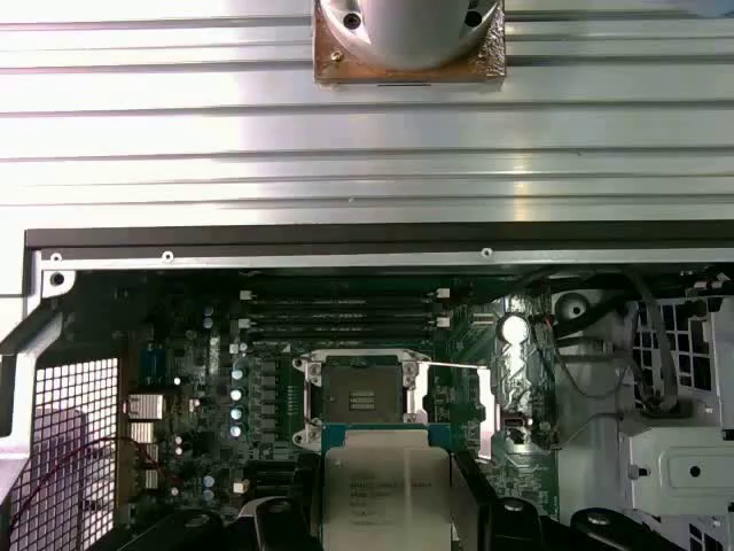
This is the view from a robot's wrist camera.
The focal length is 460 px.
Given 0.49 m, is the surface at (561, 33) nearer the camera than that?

yep

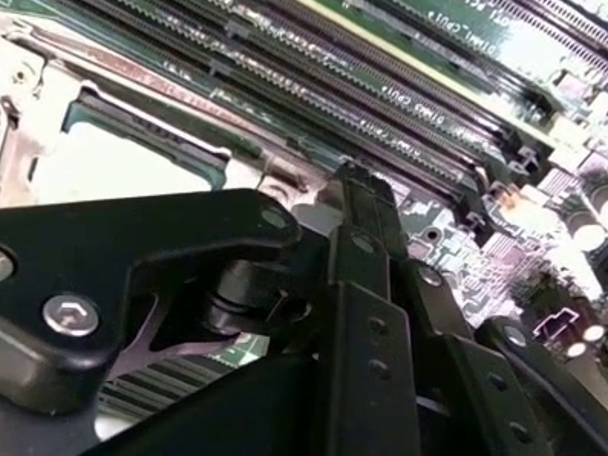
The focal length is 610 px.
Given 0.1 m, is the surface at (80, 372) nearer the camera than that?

yep

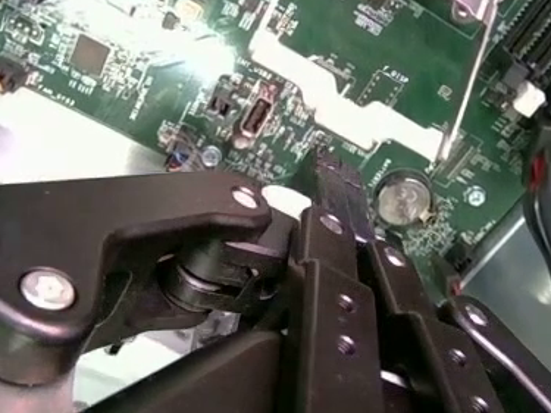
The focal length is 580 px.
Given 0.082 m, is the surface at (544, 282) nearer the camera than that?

nope

